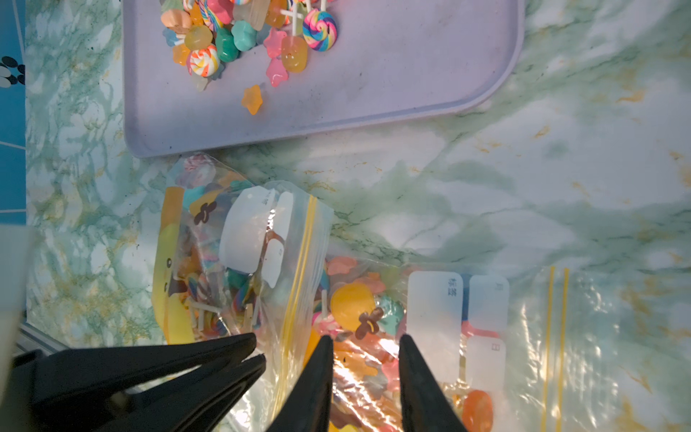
Q1. Sideways move to line up with the pink star candy seen at 272,42, please. No need to be exact.
A1. 7 centimeters to the left.

Q2. How much more forward travel do the fingers need to be level with the ziploc bag seen at 243,239? No need to be exact.
A2. 8 centimeters.

Q3. Which direction and how far sideways to align the fingertips with the ziploc bag seen at 243,239? No need to be exact.
A3. 8 centimeters to the left.

Q4. Alignment to the tray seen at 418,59, two components please: lateral and vertical. No need to be exact.
A4. 4 centimeters to the right and 10 centimeters up.

Q5. Which way in the onboard image, up or down, gets the tool pointing at the pink star candy seen at 272,42?
A5. Up.

Q6. Compute the distance along the gripper's forward axis from the finger tips to the tray. No need to be exact.
A6. 12 centimeters.

